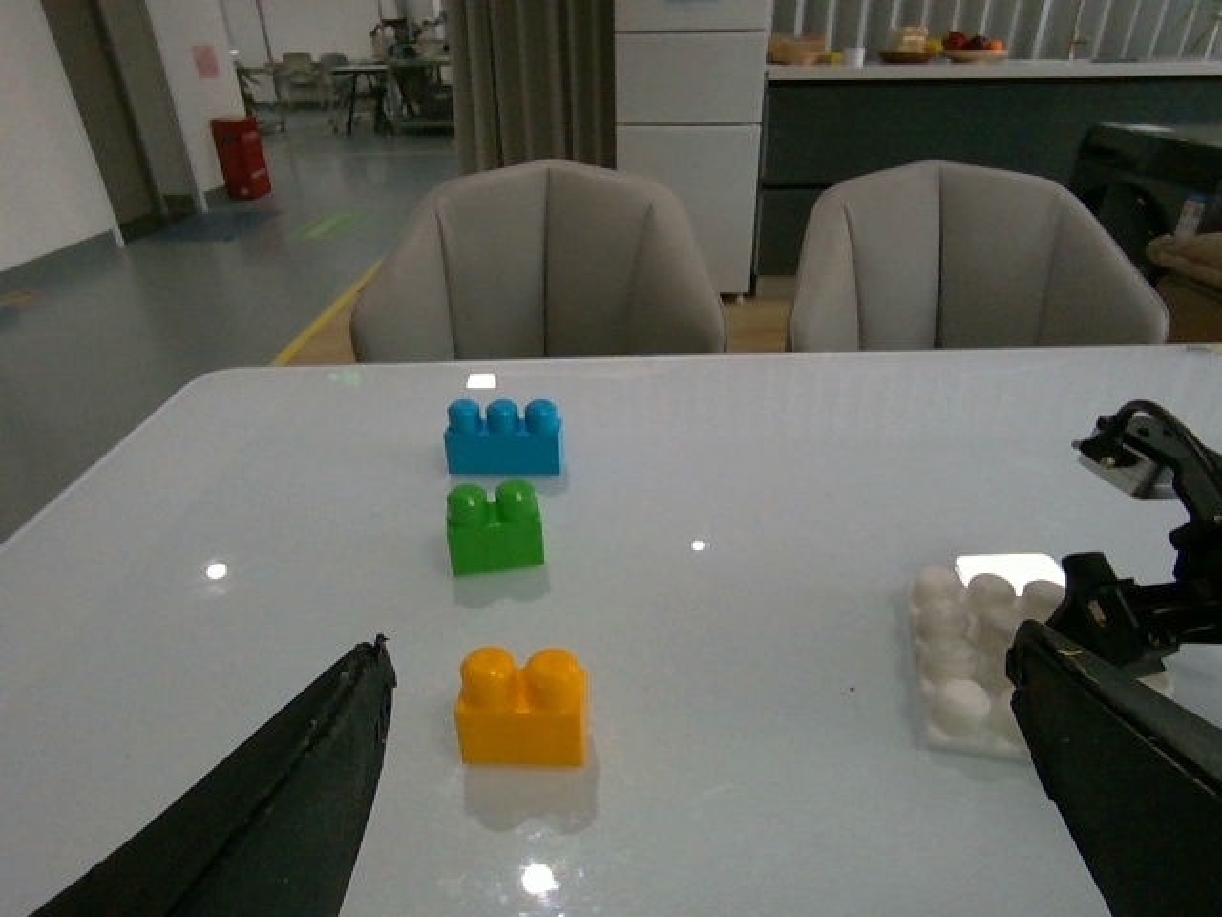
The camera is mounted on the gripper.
Suppose the photo is turned upside down. Does the yellow block near (522,707) end up nearer the top than the green brick near (497,528)?
Yes.

If the picture loses rows of pixels from its bottom, does the yellow block near (522,707) outlast the green brick near (497,528)?
No.

